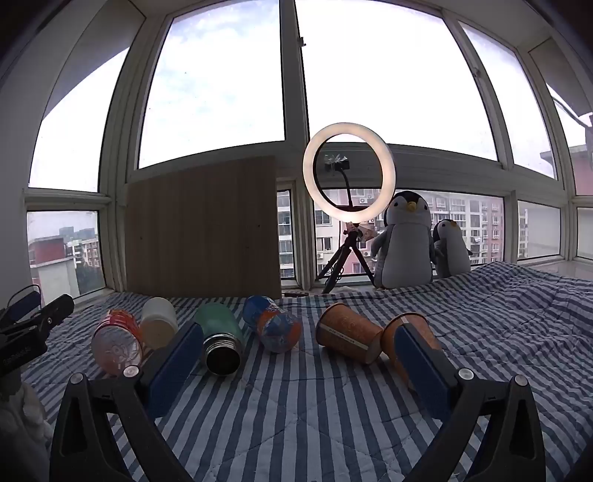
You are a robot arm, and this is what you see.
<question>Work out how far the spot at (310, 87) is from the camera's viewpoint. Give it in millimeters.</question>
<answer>630 mm or so.</answer>
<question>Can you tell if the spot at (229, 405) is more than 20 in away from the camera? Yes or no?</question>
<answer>no</answer>
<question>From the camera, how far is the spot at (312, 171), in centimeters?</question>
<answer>Roughly 57.6 cm.</answer>
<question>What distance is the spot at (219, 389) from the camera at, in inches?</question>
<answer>The camera is 9.2 in from the spot at (219, 389).</answer>
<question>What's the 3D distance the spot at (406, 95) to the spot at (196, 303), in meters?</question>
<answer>Roughly 0.983 m.</answer>
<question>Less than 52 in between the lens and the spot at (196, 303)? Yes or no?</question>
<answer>yes</answer>
